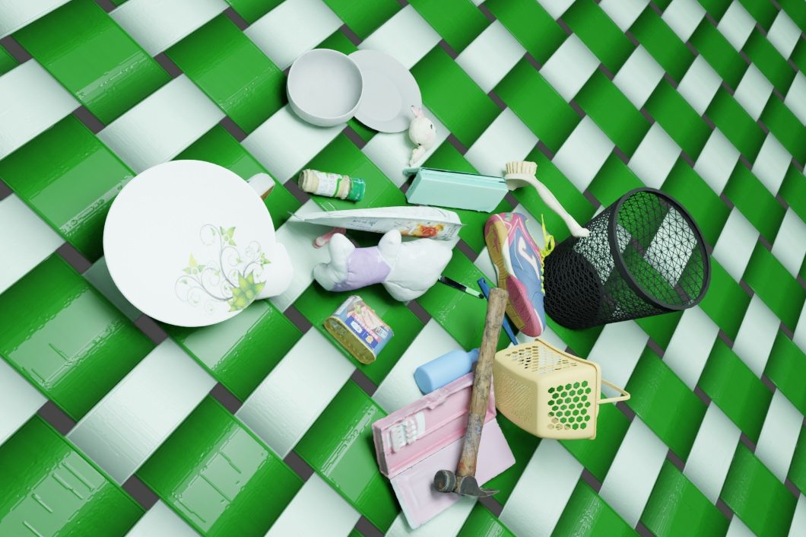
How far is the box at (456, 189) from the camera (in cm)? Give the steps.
Opposite edges: (410, 184), (505, 195)
Actual span across the line of sight ≈ 17.6 cm
Apparent span = √((505 - 410)² + (195 - 184)²) = 96 px
Focal length ≈ 700 px
Distance = focal length × actual span / apparent span = 700 × 17.6 / 96 = 128.3 cm
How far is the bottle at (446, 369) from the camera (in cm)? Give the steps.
Opposite edges: (416, 384), (478, 352)
Actual span across the line of sight ≈ 11.7 cm
Apparent span = √((478 - 416)² + (384 - 352)²) = 70 px
Distance = focal length × actual span / apparent span = 700 × 11.7 / 70 = 117.0 cm
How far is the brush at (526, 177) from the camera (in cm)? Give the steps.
Opposite edges: (513, 161), (573, 236)
Actual span across the line of sight ≈ 17.5 cm
Apparent span = √((573 - 513)² + (236 - 161)²) = 96 px
Distance = focal length × actual span / apparent span = 700 × 17.5 / 96 = 127.6 cm
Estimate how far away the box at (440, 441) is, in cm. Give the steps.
Opposite edges: (379, 471), (496, 410)
Actual span across the line of sight ≈ 21.0 cm
Apparent span = √((496 - 379)² + (471 - 410)²) = 132 px
Distance = focal length × actual span / apparent span = 700 × 21.0 / 132 = 111.4 cm
